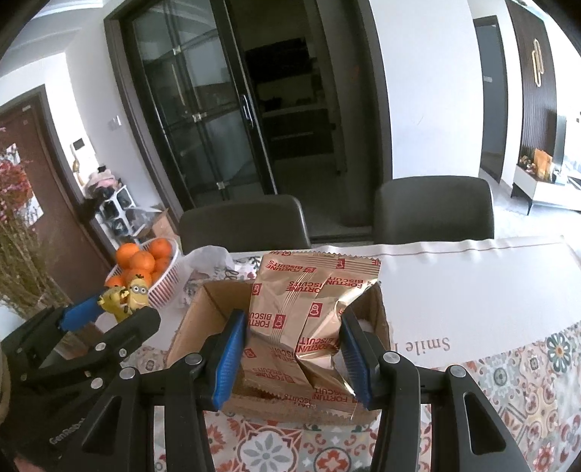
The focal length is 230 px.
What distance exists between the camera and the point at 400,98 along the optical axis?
936 mm

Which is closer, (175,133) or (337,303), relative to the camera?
(337,303)

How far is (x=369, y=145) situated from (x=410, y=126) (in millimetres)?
350

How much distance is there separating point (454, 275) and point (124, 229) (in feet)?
6.522

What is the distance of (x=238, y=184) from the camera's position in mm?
1542

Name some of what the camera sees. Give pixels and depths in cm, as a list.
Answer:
- gold fortune biscuit bag (306,317): 9.4 cm

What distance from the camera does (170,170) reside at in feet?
4.895

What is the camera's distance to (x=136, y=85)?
3.555 ft

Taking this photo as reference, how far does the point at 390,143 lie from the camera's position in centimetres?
109.0

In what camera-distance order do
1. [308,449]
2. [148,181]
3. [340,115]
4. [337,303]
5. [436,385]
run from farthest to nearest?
[148,181] > [340,115] > [308,449] > [337,303] > [436,385]

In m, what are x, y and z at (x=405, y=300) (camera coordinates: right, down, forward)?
(0.211, 0.114, 0.378)

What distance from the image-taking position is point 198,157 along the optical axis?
4.730 ft

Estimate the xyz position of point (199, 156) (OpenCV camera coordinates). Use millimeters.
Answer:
(-610, -548, 1433)

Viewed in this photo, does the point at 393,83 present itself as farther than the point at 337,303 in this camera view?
Yes

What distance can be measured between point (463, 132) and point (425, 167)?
0.333 metres

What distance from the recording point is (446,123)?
3.096 feet

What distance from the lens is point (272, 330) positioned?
9.6 cm

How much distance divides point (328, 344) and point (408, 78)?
1.270 metres
